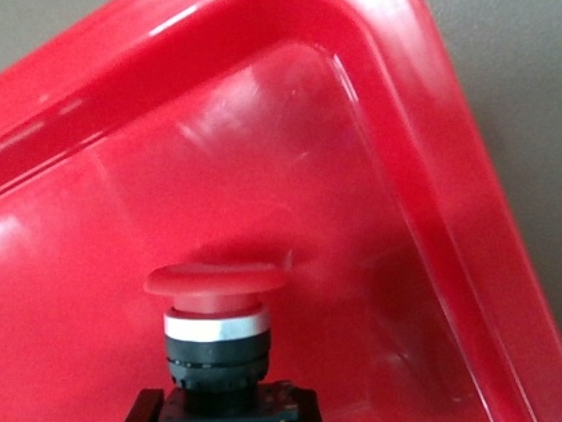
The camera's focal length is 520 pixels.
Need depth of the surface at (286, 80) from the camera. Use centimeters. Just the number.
14.9

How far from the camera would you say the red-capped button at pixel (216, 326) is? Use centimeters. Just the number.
13.1

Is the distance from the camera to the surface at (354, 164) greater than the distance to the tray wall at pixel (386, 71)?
Yes

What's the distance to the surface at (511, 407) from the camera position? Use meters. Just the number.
0.154

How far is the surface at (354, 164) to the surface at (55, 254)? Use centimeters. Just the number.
10.6

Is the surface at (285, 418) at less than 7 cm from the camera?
No

